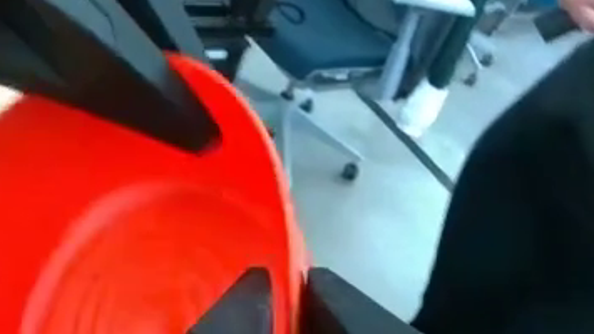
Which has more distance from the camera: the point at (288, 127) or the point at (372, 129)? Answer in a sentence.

Given the point at (372, 129) and the point at (288, 127), the farther one from the lens is the point at (372, 129).

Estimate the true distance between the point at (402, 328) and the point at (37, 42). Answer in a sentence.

The distance from the point at (402, 328) to the point at (37, 42) is 10.9 centimeters.

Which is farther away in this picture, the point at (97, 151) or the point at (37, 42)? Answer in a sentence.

Out of the point at (97, 151) and the point at (37, 42), the one further from the camera is the point at (97, 151).

